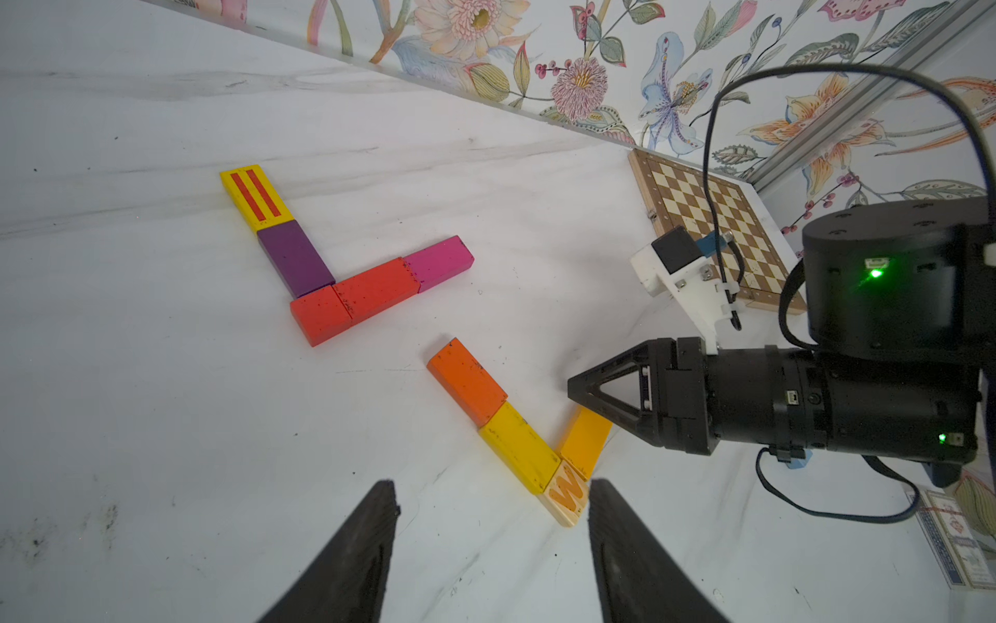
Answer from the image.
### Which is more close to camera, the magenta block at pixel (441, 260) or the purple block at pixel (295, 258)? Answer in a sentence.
It looks like the purple block is nearer.

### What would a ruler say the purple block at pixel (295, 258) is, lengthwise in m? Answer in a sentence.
My estimate is 0.058 m.

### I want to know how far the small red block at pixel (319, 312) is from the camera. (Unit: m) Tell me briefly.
Around 0.243 m.

